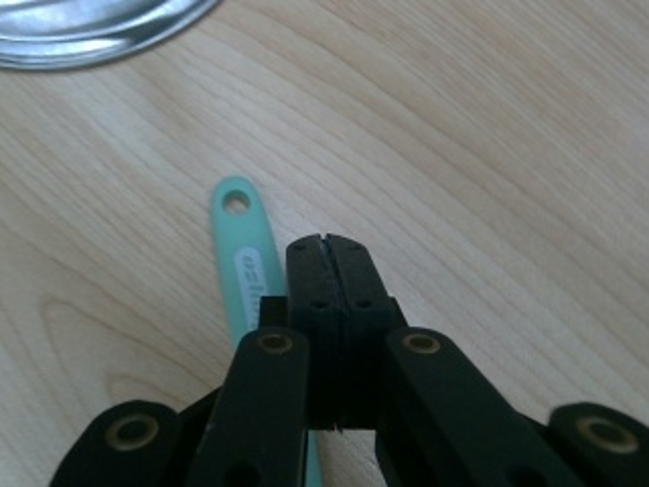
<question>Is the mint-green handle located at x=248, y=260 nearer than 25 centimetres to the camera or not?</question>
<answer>Yes</answer>
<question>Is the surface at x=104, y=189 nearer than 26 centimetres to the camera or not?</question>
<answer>Yes</answer>
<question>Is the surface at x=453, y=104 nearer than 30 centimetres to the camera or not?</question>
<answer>Yes</answer>
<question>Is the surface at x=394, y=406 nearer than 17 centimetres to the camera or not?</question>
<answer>Yes</answer>
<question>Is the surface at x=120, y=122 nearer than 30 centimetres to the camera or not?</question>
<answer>Yes</answer>
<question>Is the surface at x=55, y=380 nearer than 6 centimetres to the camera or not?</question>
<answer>No</answer>
